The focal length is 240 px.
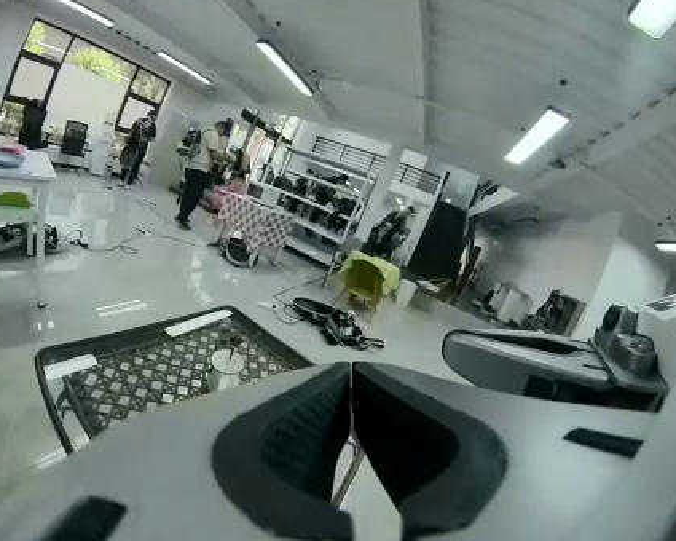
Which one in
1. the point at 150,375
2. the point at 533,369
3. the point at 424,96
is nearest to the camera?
the point at 533,369

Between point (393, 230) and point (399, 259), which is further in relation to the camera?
point (399, 259)

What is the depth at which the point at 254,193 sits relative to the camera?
3087mm

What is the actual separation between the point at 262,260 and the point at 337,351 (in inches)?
71.96

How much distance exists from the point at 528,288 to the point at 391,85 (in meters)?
4.54

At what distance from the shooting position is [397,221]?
4.72 metres

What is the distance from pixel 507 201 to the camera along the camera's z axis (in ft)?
13.77

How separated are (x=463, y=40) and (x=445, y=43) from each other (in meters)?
0.18

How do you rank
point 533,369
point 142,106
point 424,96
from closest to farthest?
1. point 533,369
2. point 424,96
3. point 142,106

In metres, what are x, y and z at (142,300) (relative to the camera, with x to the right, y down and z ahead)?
(-1.450, 0.253, 1.535)

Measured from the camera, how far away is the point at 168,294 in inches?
68.71

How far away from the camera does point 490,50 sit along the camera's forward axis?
1316mm

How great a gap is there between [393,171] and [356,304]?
2.46m

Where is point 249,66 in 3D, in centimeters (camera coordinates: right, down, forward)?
(-154.9, -341.7, 314.0)

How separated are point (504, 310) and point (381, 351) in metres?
3.55

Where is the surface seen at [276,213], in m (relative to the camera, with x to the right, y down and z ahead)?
(-0.754, -0.694, 2.843)

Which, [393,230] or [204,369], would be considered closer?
[204,369]

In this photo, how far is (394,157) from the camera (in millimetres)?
3930

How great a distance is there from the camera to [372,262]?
8.508 ft

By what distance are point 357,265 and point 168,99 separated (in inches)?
226.20

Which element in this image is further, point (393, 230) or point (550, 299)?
point (393, 230)

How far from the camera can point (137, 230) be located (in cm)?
243.7

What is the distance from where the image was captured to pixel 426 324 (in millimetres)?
3405
